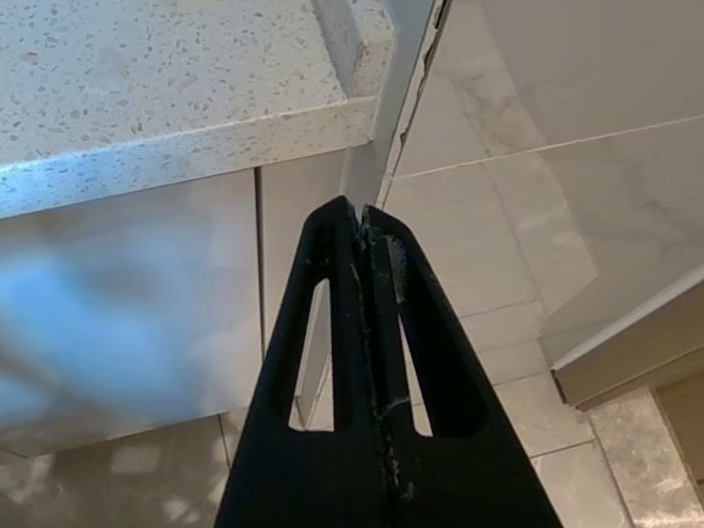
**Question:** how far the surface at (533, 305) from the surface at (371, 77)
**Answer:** approximately 42.7cm

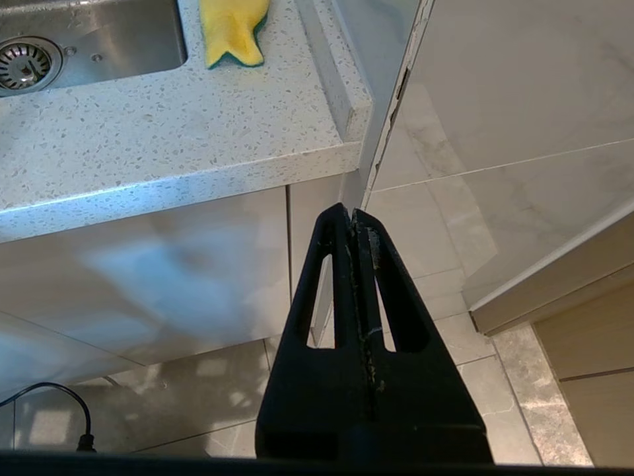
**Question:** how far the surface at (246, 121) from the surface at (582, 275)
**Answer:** approximately 60.0cm

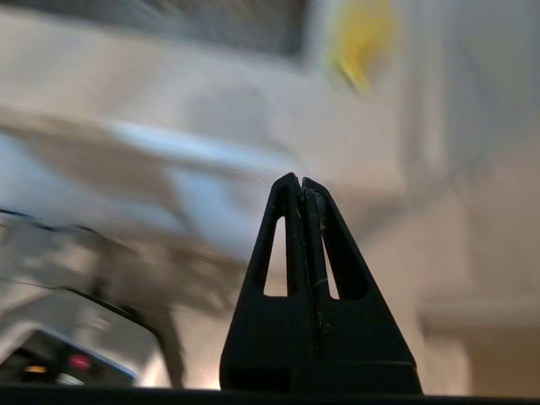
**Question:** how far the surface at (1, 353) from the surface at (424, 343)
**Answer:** approximately 108.2cm

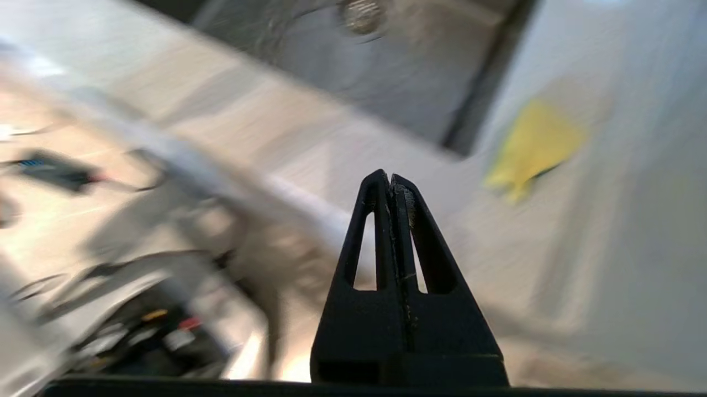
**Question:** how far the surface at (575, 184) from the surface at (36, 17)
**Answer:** approximately 54.2cm

